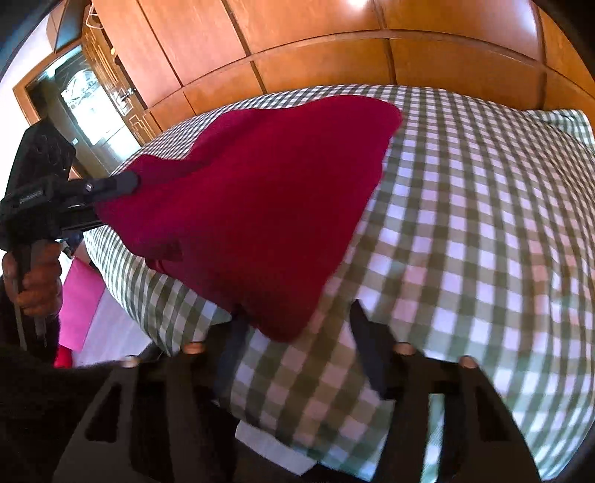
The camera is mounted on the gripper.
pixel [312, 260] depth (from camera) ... 14.6 cm
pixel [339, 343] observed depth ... 11.3 cm
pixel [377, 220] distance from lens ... 15.5 cm
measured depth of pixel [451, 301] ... 10.5 cm
